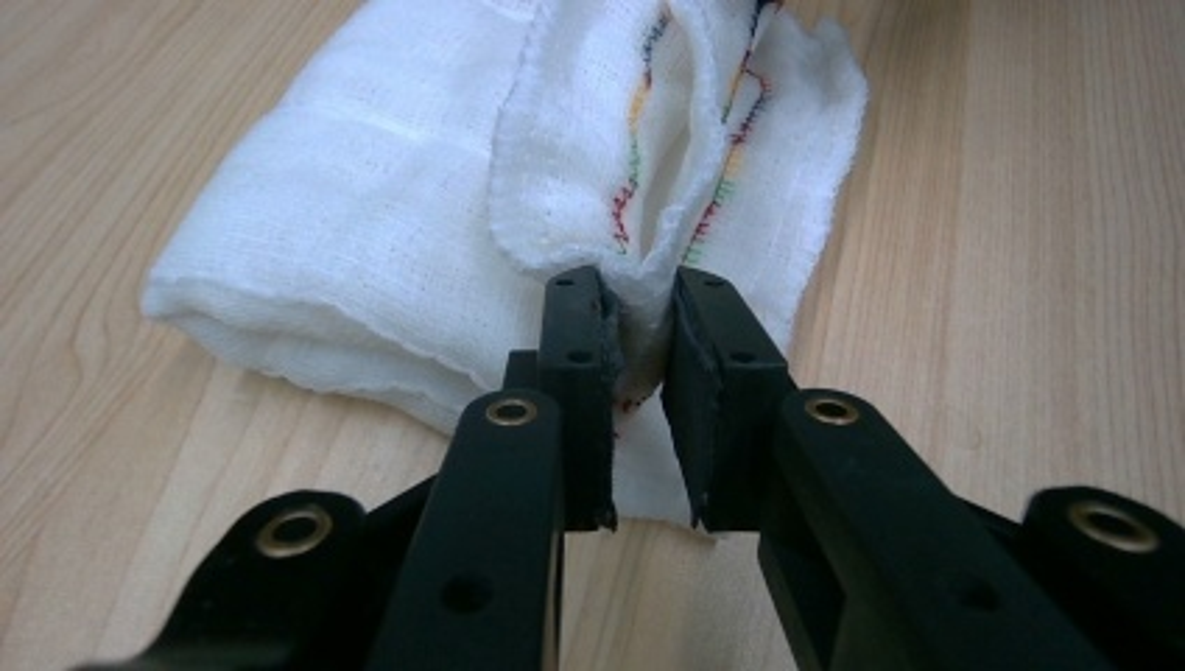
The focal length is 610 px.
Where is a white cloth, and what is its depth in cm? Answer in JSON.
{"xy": [462, 205], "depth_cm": 12.3}
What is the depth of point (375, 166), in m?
0.125
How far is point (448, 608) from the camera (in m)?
0.050
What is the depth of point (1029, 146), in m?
0.163
